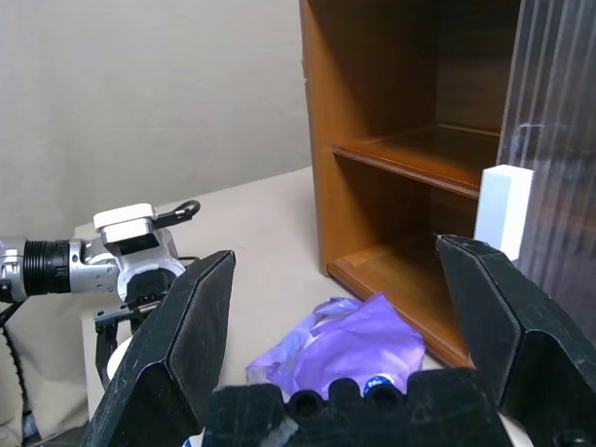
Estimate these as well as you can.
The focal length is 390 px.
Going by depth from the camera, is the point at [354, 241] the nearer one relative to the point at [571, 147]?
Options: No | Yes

No

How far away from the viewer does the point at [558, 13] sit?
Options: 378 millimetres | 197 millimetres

197 millimetres

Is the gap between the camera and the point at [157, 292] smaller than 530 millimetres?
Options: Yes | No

Yes

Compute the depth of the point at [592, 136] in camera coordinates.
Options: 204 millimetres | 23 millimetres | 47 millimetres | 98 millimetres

204 millimetres

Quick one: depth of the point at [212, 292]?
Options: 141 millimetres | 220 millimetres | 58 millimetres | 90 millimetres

90 millimetres

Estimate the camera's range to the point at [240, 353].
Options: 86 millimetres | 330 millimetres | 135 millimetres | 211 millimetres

330 millimetres

